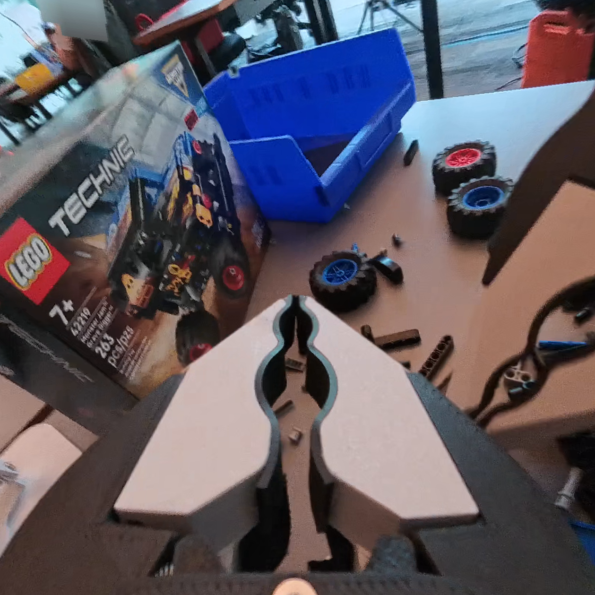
**Question:** From the camera's point of view, is the surface at (407, 274) or the surface at (211, 428) farther away?
**Answer:** the surface at (407, 274)

**Question:** From where this photo was taken, how far away is the surface at (524, 22)?
**Answer:** 236.9 cm

**Question:** Along the viewing direction, how far away is the surface at (420, 428)?
**Answer:** 7.7 cm

